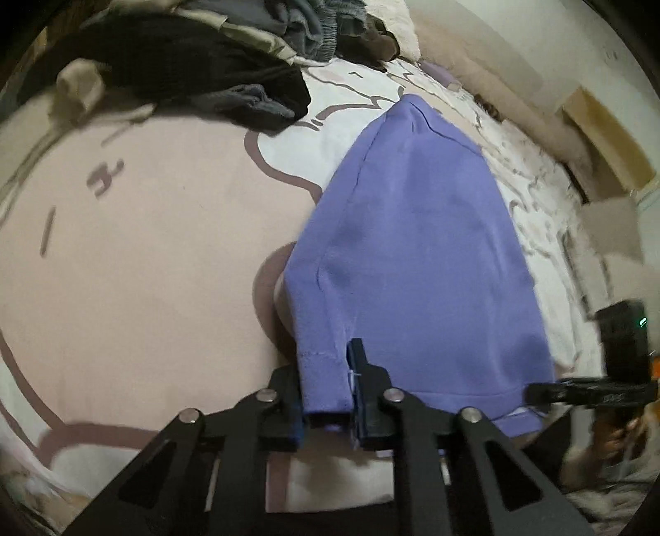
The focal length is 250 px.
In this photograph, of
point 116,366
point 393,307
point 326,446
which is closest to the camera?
point 116,366

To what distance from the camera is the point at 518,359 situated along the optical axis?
0.16 meters

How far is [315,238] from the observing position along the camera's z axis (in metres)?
0.14

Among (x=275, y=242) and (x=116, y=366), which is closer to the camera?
(x=116, y=366)

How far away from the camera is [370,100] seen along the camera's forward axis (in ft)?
1.09

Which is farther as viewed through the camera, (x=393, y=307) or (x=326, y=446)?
(x=393, y=307)

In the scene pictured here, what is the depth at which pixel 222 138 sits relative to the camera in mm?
179

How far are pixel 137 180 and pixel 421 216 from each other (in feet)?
0.70

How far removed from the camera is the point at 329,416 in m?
0.07

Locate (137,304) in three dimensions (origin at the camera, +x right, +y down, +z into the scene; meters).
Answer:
(-0.096, 0.017, 0.099)

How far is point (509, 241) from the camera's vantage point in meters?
0.23

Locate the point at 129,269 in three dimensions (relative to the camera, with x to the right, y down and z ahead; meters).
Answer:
(-0.106, -0.001, 0.104)

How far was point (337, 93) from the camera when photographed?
0.31 m

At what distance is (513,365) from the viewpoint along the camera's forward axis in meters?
0.16

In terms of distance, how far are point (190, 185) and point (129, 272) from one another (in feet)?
0.24

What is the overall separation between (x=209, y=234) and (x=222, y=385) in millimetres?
84

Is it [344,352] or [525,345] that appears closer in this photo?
[344,352]

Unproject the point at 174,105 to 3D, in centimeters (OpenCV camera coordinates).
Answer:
(-14.4, -15.6, 16.8)

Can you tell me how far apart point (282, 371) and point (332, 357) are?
20mm

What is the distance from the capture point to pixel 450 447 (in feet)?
0.19

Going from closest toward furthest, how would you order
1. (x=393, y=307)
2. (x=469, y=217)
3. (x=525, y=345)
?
(x=393, y=307), (x=525, y=345), (x=469, y=217)

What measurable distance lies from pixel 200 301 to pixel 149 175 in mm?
103

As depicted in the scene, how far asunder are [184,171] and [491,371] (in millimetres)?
266
